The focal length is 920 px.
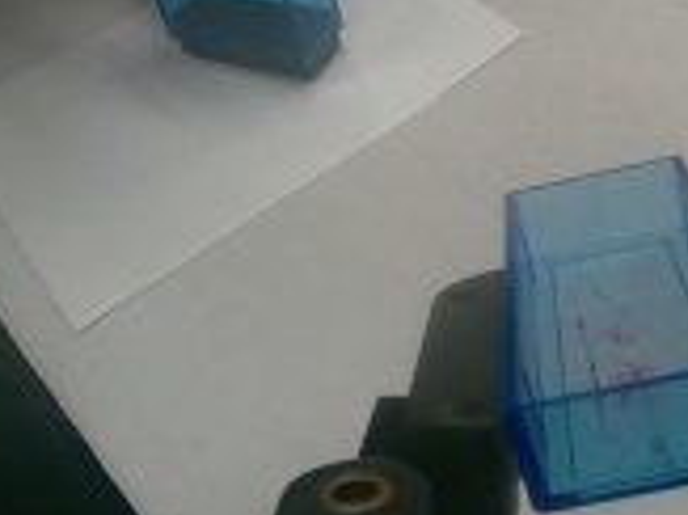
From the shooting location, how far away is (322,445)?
8.09 inches

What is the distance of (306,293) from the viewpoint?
232 millimetres

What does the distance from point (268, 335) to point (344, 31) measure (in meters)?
0.108

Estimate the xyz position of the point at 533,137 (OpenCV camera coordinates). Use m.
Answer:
(0.051, -0.032, 0.243)

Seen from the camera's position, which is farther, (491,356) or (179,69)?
(179,69)

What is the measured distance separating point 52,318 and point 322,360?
74 millimetres

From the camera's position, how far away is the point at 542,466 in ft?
0.245

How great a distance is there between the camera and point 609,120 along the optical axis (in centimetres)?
24.0

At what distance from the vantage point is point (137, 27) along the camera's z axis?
314 mm

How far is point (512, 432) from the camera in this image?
0.076m

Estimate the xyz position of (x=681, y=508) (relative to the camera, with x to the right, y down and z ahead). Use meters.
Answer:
(0.067, 0.051, 0.174)

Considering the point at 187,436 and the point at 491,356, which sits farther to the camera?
the point at 187,436

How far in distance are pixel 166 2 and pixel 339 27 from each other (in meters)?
0.048

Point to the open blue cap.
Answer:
[643, 335]

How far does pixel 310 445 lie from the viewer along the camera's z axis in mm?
207

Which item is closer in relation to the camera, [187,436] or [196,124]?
[187,436]

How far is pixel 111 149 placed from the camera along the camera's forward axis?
11.07 inches
